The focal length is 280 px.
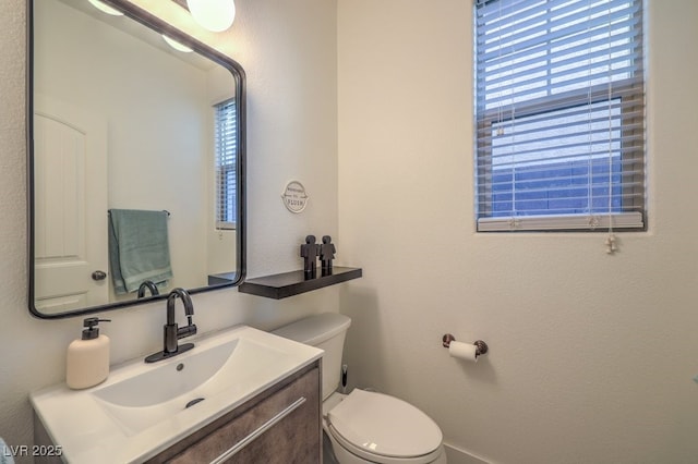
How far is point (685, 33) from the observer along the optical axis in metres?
0.97

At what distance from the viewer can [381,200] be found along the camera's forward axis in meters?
1.59

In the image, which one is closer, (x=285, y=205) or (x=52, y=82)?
(x=52, y=82)

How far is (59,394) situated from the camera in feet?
2.32

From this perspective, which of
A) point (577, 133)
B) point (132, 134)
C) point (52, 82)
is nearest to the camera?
point (52, 82)

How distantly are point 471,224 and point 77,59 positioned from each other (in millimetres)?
1517

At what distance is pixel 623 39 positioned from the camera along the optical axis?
108cm

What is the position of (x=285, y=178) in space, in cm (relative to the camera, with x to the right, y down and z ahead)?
(-32, -27, 140)

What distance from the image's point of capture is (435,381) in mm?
1447

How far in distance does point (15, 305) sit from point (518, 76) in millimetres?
1903

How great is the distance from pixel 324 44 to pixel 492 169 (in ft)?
3.88

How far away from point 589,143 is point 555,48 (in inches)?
17.2

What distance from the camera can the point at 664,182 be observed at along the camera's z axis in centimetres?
100

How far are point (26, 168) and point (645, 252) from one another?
1.92 metres

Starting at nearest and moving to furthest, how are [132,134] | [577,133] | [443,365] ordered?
[132,134], [577,133], [443,365]

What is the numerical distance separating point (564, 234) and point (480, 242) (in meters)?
0.32

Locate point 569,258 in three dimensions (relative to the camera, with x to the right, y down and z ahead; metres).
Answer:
(0.89, 0.11, 1.15)

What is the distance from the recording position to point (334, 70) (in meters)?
1.72

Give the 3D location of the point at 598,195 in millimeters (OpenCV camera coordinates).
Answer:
(991, -145, 1129)

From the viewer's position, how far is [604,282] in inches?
43.0

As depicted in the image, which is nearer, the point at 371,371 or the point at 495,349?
the point at 495,349

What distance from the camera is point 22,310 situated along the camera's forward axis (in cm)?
71
